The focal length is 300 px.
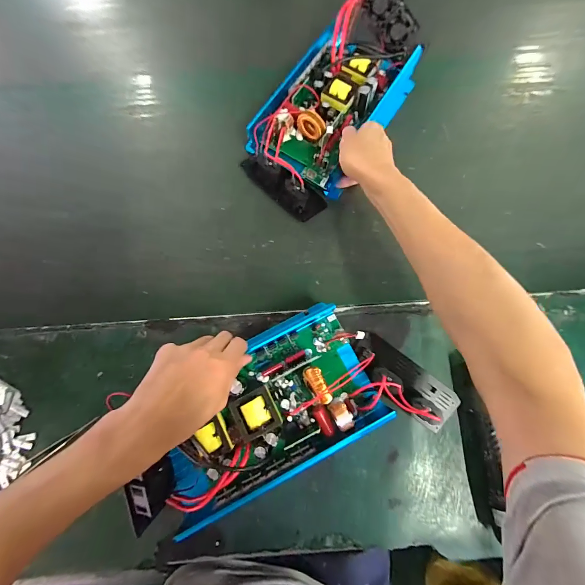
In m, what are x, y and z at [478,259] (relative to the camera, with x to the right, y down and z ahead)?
(0.160, -0.028, 0.261)

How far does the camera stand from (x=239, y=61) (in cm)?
103.5

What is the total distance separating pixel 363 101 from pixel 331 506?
1.801 ft

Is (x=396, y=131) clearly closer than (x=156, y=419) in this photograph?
No

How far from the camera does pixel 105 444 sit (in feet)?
0.775

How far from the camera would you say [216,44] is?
0.968m

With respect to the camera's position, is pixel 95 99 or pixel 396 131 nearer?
pixel 95 99

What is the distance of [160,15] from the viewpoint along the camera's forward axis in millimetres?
829

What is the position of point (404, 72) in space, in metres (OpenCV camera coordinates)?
(0.165, -0.325, 0.450)

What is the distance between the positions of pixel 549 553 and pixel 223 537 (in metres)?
0.322

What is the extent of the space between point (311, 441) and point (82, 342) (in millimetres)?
319

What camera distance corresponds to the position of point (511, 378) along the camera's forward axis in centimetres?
23.6

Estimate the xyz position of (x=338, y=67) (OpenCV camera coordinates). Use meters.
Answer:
(0.070, -0.348, 0.469)

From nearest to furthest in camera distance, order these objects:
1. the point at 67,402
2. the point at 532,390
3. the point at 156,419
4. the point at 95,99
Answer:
the point at 532,390 < the point at 156,419 < the point at 67,402 < the point at 95,99

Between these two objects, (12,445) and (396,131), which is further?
(396,131)

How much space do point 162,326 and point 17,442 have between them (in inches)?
8.49

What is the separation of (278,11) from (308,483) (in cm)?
126.2

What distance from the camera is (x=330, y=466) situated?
372mm

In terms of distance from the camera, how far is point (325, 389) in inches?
13.10

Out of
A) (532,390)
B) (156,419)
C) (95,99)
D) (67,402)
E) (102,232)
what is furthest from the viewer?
(102,232)

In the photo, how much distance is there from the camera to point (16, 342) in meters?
0.393

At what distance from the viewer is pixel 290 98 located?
44.8 cm

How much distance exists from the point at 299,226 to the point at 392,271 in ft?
0.499
